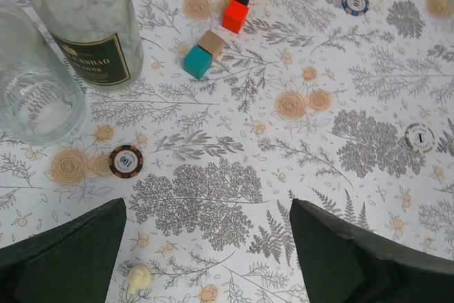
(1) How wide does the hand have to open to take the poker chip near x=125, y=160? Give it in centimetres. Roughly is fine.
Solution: Edge to edge, the poker chip near x=125, y=160 spans 4cm.
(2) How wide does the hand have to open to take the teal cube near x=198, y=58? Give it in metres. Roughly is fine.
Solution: The width of the teal cube near x=198, y=58 is 0.03m.
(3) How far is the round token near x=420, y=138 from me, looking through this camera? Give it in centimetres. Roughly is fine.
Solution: Along the camera's viewing axis, the round token near x=420, y=138 is 39cm out.
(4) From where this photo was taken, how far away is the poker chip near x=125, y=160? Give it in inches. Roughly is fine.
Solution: The range from the camera to the poker chip near x=125, y=160 is 14in.
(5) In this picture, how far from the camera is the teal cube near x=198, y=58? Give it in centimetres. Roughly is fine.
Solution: The camera sees the teal cube near x=198, y=58 at a depth of 35cm.
